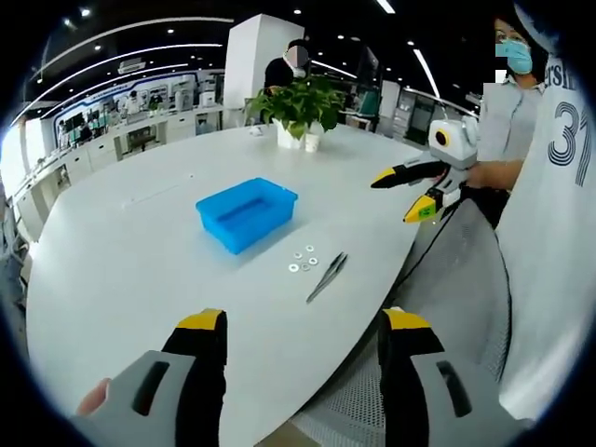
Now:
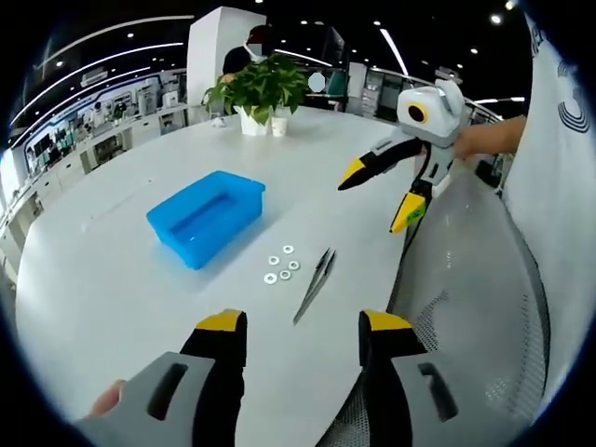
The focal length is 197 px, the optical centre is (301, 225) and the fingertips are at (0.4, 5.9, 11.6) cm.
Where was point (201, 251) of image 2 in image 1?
[241, 240]
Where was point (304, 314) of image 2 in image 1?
[315, 297]
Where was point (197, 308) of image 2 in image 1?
[232, 286]
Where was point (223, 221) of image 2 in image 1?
[260, 219]
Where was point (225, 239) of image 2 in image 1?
[261, 233]
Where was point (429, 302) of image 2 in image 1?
[420, 303]
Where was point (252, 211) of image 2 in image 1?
[284, 215]
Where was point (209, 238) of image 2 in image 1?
[249, 230]
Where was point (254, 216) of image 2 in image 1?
[285, 219]
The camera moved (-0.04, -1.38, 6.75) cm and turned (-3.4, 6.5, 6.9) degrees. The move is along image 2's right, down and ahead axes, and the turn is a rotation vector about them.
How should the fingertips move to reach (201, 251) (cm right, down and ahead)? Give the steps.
Match in image 1: (241, 240)
Lens distortion: too large to triangulate
Depth by eye ≈ 23.0 cm
Right of the camera ≈ -12.9 cm
Down from the camera ≈ 3.4 cm
From the fingertips = (right, down, depth) − fingertips = (-12.9, 3.4, 23.0) − (0.4, 5.9, 11.6) = (-13.3, -2.5, 11.4) cm
Is that point where the fingertips would close? no
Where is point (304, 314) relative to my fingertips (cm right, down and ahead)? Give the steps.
Match in image 1: (315, 297)
Lens distortion: too large to triangulate
Depth by eye ≈ 20.6 cm
Right of the camera ≈ 0.3 cm
Down from the camera ≈ 10.1 cm
From the fingertips = (right, down, depth) − fingertips = (0.3, 10.1, 20.6) − (0.4, 5.9, 11.6) = (-0.1, 4.2, 9.0) cm
Is that point where the fingertips would close? no
